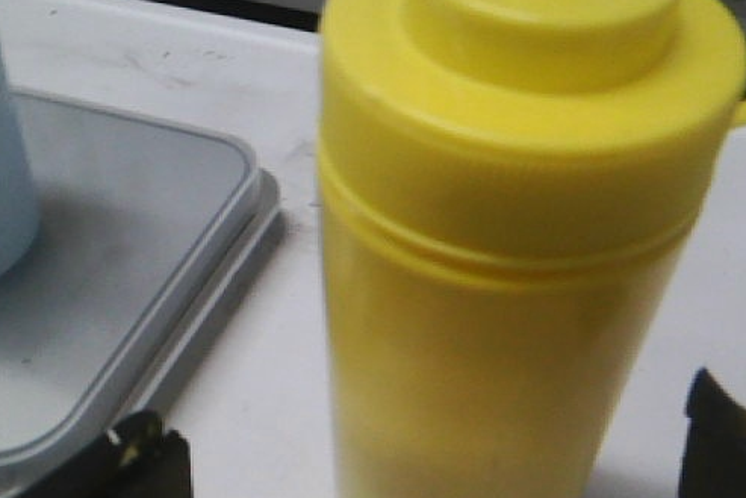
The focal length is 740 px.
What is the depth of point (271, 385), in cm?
25.8
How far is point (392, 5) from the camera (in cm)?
10.6
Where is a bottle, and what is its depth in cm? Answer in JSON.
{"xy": [533, 79], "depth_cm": 9.5}
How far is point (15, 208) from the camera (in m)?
0.230
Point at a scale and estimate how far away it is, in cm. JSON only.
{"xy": [159, 215], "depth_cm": 26.2}
